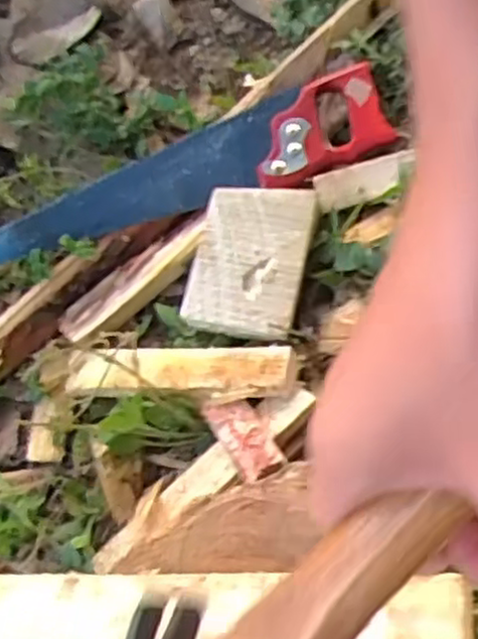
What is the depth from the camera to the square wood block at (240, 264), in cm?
63.9
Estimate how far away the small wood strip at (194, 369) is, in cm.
62.7
